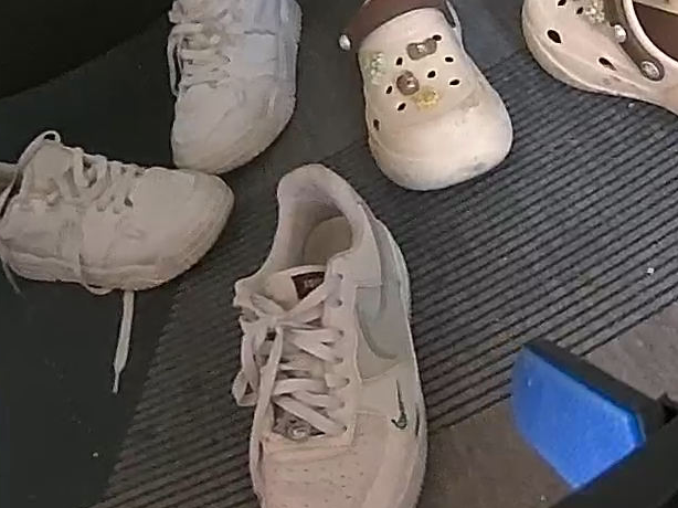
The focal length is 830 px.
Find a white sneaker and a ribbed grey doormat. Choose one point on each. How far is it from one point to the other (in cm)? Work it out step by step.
White sneaker: pixel (236, 30), depth ≈ 74.5 cm
Ribbed grey doormat: pixel (611, 210), depth ≈ 55.4 cm
Gap across the image ≈ 31.3 cm
Depth gap = 74.5 - 55.4 = 19.1 cm
Straight-line distance = √(gap across the image² + depth gap²) = √(31.3² + 19.1²) = 36.7 cm
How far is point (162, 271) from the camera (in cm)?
66.9
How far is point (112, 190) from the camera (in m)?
0.709
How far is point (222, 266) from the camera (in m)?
0.706
